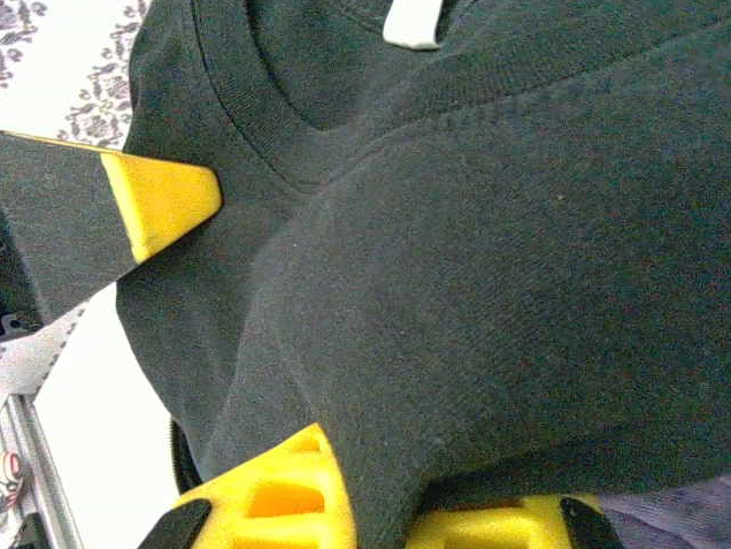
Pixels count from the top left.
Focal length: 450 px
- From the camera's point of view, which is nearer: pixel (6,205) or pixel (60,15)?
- pixel (6,205)
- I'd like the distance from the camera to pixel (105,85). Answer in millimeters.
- around 590 millimeters
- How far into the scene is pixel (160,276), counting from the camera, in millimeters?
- around 173 millimeters
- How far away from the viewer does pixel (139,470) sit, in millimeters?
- around 465 millimeters
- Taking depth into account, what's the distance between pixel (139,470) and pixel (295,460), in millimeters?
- around 484 millimeters
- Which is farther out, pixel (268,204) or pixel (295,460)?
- pixel (268,204)
